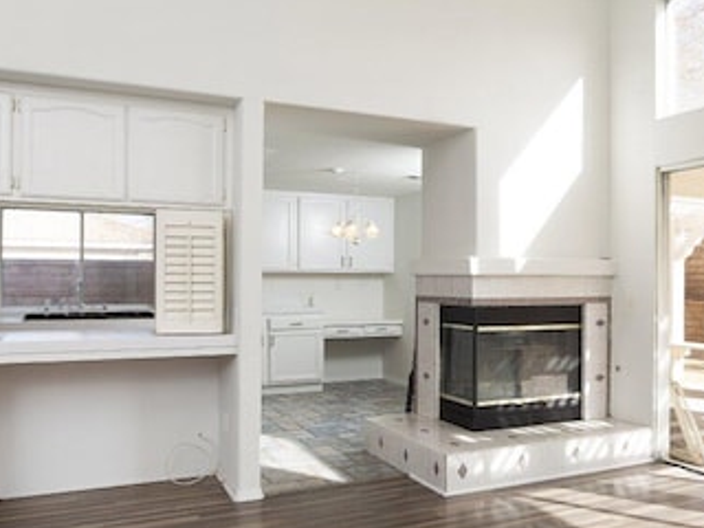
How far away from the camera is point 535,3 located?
16.7ft

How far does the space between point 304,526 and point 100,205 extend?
2097mm

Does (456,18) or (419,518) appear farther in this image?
(456,18)

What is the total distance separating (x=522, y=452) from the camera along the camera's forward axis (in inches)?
176

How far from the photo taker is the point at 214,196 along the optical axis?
451 centimetres

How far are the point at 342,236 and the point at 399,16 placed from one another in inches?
154

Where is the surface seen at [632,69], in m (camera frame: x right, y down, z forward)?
(2.07, -1.44, 5.12)

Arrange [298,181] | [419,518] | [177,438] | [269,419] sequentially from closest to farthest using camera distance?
[419,518], [177,438], [269,419], [298,181]

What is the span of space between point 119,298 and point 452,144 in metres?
2.45

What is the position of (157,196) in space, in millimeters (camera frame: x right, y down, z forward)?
(-1094, -389, 4383)

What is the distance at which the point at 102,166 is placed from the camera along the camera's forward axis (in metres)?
4.28

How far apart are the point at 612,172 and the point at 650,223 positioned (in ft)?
1.92

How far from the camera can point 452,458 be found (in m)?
4.29

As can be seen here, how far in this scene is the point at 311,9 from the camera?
4.46m

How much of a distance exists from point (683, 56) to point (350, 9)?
232 centimetres

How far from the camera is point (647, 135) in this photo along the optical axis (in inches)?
195

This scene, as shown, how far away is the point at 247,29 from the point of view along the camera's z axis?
4.33 m

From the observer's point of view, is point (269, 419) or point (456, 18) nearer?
point (456, 18)

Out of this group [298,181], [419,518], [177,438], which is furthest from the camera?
[298,181]

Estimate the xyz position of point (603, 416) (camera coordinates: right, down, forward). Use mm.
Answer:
(1861, 1129, 5197)

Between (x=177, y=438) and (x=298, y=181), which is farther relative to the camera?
(x=298, y=181)

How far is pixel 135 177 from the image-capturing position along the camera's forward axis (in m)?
4.35

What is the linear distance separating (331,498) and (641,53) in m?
3.70
